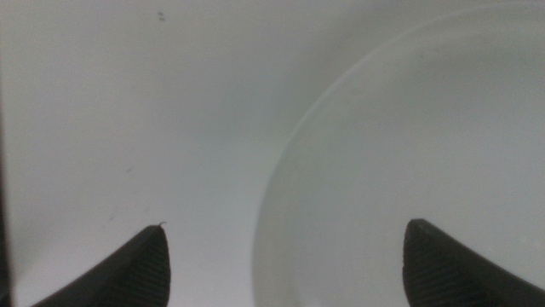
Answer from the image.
the white bowl seen at <426, 128> horizontal side vs hand = right
tool tip to the white bowl seen at <426, 128> along axis (cm) = 5
gripper-frame up/down to the white bowl seen at <426, 128> (cm) = up 2
